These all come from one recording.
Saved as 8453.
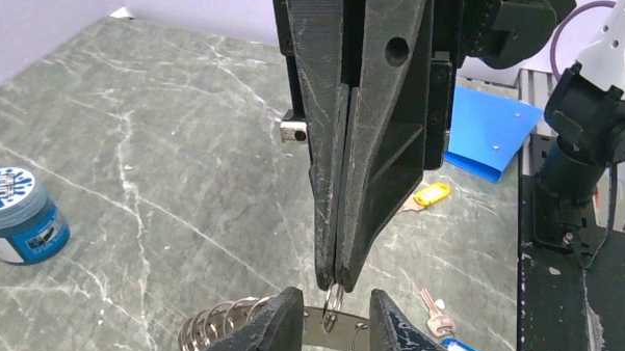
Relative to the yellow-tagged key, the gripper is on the left.
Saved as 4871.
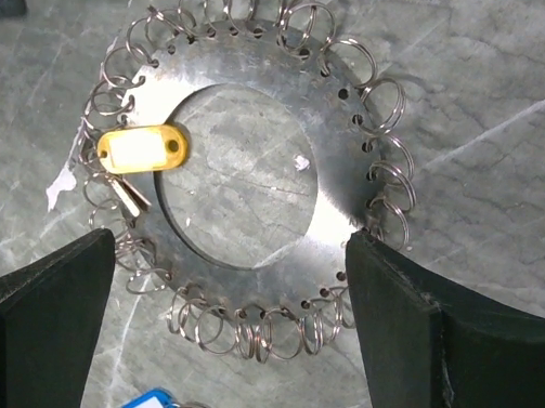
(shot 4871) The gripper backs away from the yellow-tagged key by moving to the right.
